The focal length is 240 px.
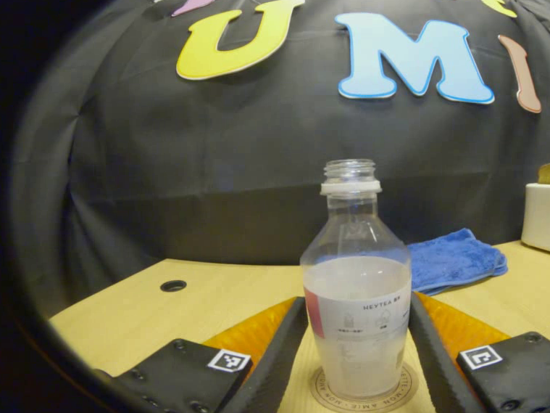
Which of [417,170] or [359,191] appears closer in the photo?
[359,191]

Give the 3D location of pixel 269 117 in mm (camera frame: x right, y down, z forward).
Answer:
(-22, -203, 448)

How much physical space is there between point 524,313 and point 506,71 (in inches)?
26.46

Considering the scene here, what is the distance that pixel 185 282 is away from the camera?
1.486ft

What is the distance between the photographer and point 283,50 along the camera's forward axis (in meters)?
0.423

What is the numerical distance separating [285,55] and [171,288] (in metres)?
0.610

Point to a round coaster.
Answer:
(329, 398)

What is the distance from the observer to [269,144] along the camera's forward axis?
455 millimetres

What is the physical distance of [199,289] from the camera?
0.420m

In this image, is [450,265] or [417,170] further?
[417,170]

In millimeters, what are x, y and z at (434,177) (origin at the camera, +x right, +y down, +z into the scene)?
(316, -67, 381)

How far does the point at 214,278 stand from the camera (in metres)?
0.470

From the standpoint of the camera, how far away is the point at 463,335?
0.206 ft

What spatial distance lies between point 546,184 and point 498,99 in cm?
27.0

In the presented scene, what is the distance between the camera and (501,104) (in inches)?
11.69

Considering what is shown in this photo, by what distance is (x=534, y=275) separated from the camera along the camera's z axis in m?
0.187

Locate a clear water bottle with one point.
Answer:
(356, 295)

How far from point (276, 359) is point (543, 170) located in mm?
604
